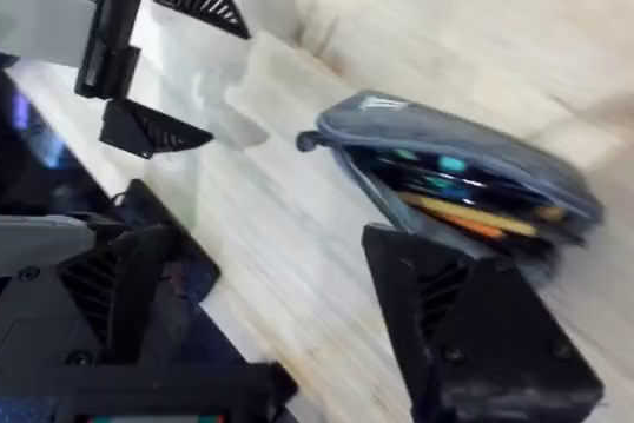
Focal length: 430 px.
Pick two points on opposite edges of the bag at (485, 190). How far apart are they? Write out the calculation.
Real size ≈ 22.1 cm
Opposite edges: (309, 130), (592, 227)
Apparent size = √((592 - 309)² + (227 - 130)²) = 299 px
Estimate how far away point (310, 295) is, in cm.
50.6
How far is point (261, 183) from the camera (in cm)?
52.2
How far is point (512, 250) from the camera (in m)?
0.344
